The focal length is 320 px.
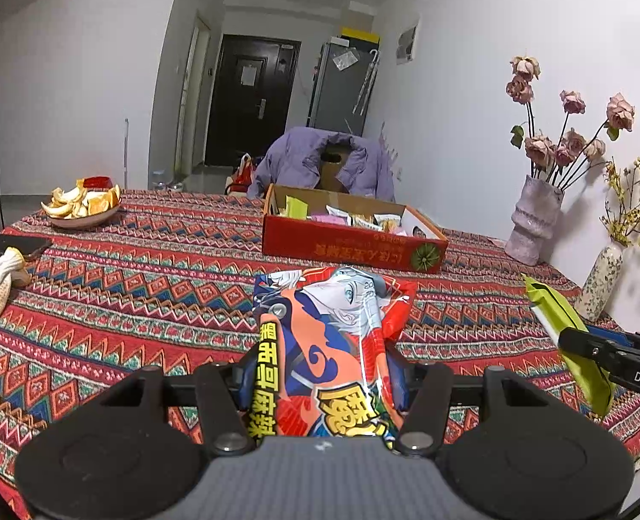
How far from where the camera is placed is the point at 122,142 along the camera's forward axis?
2341mm

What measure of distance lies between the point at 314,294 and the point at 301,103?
489.3 cm

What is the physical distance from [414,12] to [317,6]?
2402 mm

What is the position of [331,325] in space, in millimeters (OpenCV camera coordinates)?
(5, 28, 135)

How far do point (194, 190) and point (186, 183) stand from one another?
360mm

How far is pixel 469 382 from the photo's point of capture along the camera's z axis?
8.9 centimetres

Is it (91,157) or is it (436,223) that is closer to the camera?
(436,223)

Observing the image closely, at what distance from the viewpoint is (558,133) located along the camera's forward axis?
75.1 centimetres

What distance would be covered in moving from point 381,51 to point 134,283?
3189mm

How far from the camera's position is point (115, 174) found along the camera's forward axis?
246.0 centimetres

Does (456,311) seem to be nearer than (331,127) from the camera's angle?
Yes

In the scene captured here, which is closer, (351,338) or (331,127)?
(351,338)

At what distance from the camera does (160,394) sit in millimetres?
77

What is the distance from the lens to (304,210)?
0.628m

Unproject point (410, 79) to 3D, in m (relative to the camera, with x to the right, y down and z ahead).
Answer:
(0.641, -1.303, 1.953)

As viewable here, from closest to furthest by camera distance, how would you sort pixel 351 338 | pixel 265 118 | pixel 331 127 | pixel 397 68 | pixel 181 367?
pixel 351 338 < pixel 181 367 < pixel 397 68 < pixel 331 127 < pixel 265 118

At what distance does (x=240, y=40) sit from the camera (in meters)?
3.808

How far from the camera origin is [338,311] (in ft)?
0.461

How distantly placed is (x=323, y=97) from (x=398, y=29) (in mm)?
1022

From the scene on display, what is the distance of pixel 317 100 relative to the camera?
2.864m

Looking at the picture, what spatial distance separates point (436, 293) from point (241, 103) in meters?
4.711

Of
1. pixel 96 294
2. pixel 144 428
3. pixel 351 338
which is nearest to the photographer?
pixel 144 428

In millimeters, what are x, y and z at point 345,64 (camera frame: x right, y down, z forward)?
(238, -1934, 2707)
